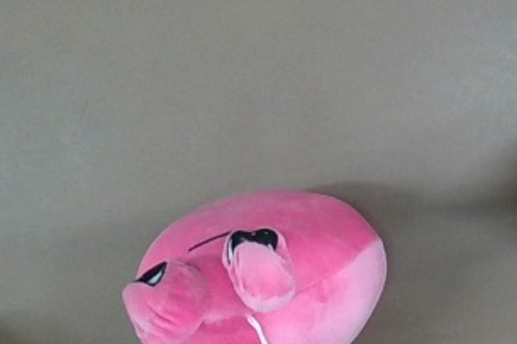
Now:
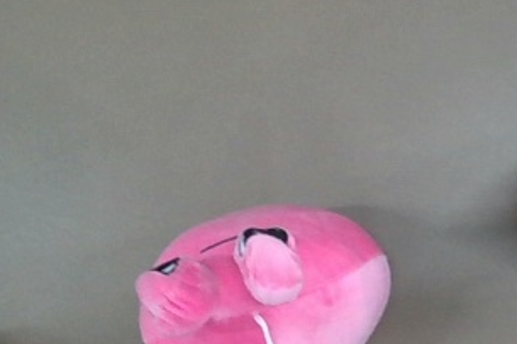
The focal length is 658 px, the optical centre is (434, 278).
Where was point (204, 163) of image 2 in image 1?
[188, 140]
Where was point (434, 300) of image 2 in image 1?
[432, 278]
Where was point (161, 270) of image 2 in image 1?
[147, 280]
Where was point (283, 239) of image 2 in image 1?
[272, 243]
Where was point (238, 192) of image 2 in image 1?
[226, 170]
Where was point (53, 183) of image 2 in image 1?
[33, 164]
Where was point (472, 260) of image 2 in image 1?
[470, 236]
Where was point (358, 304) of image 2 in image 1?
[354, 296]
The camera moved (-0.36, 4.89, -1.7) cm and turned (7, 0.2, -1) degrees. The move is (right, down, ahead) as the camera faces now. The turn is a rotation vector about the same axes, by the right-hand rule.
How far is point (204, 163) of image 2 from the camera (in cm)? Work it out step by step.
In image 1: (188, 140)
Lens distortion: small
Corrected for the turn = (188, 140) rotated by (-7, -0.2, 1) degrees = (192, 218)
Parallax in y = 218 − 163 = 55 px
Pixels from centre = 218 − 278 = -60 px
Depth = (focal length × move down − pixels from centre × move ahead) ÷ parallax = (658 × 4.89 − (-60) × (-1.7)) ÷ 55 = (3217.62 − 102) ÷ 55 = 3115.62 ÷ 55 = 56.6 cm
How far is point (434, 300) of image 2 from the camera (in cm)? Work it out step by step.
In image 1: (432, 278)
Lens distortion: small
Corrected for the turn = (432, 278) rotated by (-7, -0.2, 1) degrees = (429, 359)
Parallax in y = 359 − 300 = 59 px
Pixels from centre = 359 − 278 = 81 px
Depth = (focal length × move down − pixels from centre × move ahead) ÷ parallax = (658 × 4.89 − 81 × (-1.7)) ÷ 59 = (3217.62 − (-137.7)) ÷ 59 = 3355.32 ÷ 59 = 56.9 cm
